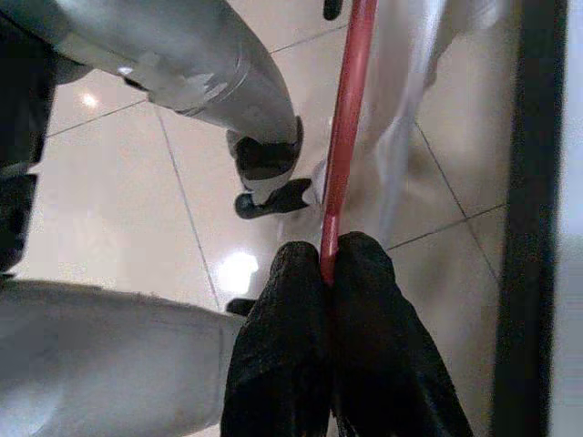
deeper object, the spot at pixel x=290, y=327 vs the spot at pixel x=281, y=220:
The spot at pixel x=281, y=220.
the red bar located at x=346, y=128–the spot at pixel x=281, y=220 distance:
73.9 cm.
camera depth of the red bar located at x=346, y=128:
7.7 cm.
depth reading for the spot at pixel x=164, y=142:
90.3 cm.
lens-to-spot at pixel x=406, y=344 distance:
6.1 cm.
shallower of the spot at pixel x=93, y=381 and the spot at pixel x=398, y=299:
The spot at pixel x=398, y=299.
d(the spot at pixel x=90, y=413, the spot at pixel x=406, y=344):
18.1 cm.
viewer distance to the spot at pixel x=90, y=413:
17.8 cm.
